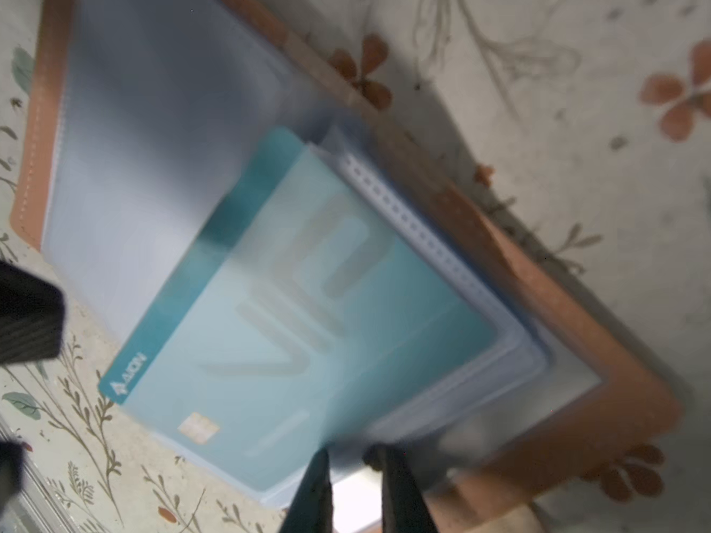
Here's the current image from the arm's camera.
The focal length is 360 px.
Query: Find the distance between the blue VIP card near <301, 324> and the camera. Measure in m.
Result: I'd estimate 0.078 metres.
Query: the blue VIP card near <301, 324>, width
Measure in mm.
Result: It's about 54 millimetres across.
